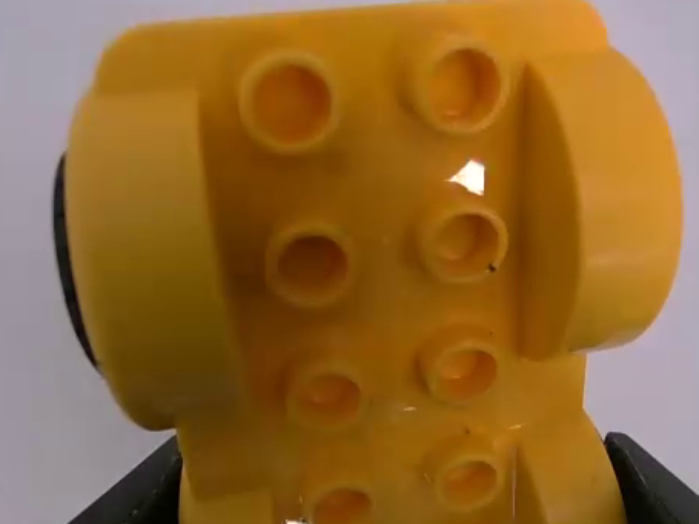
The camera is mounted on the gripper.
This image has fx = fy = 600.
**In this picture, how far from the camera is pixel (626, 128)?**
61 millimetres.

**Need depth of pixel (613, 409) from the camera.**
268 millimetres.

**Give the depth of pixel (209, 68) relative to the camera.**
61 millimetres.

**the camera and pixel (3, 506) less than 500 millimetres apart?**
Yes.

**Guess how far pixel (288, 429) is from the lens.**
73 millimetres.

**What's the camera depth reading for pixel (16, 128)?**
277 millimetres.

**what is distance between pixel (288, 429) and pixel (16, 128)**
261 millimetres.

